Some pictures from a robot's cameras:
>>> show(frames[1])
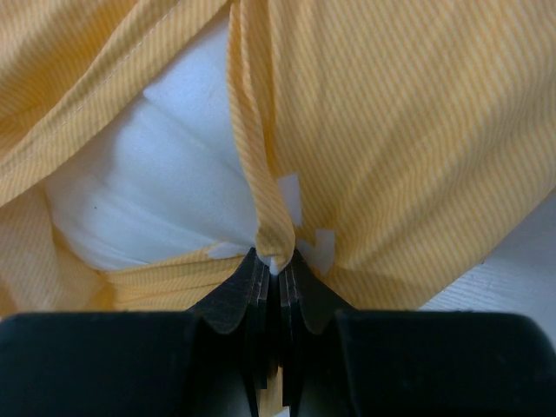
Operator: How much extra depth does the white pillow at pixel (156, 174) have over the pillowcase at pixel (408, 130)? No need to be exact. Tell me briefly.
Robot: 30 millimeters behind.
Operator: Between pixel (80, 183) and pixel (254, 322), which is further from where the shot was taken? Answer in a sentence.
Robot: Pixel (80, 183) is deeper.
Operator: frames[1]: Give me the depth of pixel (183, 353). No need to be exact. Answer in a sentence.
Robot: It's about 31 millimeters away.
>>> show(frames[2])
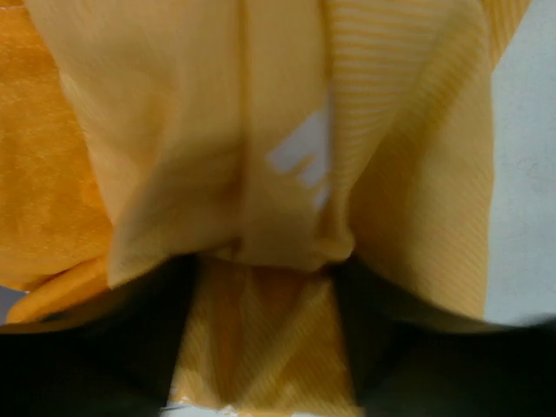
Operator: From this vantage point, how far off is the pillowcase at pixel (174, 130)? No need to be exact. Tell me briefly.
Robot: 92 millimeters, roughly.
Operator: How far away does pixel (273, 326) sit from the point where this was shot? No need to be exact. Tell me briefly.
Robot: Maybe 118 millimeters.
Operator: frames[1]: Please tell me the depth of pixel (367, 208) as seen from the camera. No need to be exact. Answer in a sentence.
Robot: I'd estimate 136 millimeters.
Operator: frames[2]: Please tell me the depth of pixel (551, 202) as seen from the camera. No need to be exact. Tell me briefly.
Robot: 170 millimeters from the camera.
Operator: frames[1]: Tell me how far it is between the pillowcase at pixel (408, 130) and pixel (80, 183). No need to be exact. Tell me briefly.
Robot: Just about 157 millimeters.
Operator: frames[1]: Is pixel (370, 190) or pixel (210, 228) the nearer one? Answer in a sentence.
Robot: That's pixel (370, 190).
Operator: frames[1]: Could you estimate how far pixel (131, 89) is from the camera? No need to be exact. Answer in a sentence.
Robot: The camera is 145 millimeters from pixel (131, 89).
